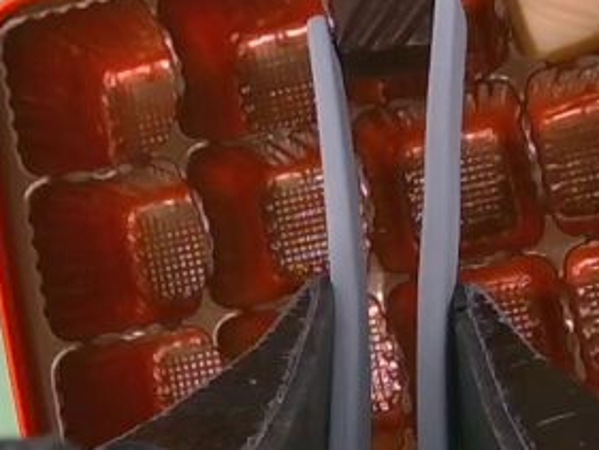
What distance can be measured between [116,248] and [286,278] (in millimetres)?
52

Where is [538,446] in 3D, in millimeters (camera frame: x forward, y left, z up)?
(76, -22, -21)

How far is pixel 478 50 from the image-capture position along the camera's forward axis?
0.207m

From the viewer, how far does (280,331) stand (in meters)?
0.118

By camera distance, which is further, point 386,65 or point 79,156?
point 79,156

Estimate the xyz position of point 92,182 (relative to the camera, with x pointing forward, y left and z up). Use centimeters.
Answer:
(22.7, 5.4, 1.1)

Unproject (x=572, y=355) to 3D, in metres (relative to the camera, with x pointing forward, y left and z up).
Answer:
(0.197, -0.066, -0.032)

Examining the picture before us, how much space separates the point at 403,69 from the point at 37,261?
0.103 m

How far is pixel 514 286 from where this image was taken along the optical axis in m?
0.199

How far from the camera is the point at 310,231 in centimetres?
24.3

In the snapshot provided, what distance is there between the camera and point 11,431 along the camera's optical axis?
27.0cm

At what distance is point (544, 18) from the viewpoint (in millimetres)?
207

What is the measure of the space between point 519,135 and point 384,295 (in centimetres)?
5.3

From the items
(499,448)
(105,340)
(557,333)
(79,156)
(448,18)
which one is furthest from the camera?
(79,156)

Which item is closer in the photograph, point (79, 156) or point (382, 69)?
point (382, 69)

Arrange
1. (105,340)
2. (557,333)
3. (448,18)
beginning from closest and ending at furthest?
(448,18) < (557,333) < (105,340)

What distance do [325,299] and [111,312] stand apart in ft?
0.398

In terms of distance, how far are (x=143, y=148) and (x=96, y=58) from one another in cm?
2.9

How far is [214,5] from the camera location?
21.9 cm

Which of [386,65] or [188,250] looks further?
[188,250]

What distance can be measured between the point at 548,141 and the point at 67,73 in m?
0.138

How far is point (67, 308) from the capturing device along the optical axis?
0.223 m

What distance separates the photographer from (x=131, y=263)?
258 millimetres
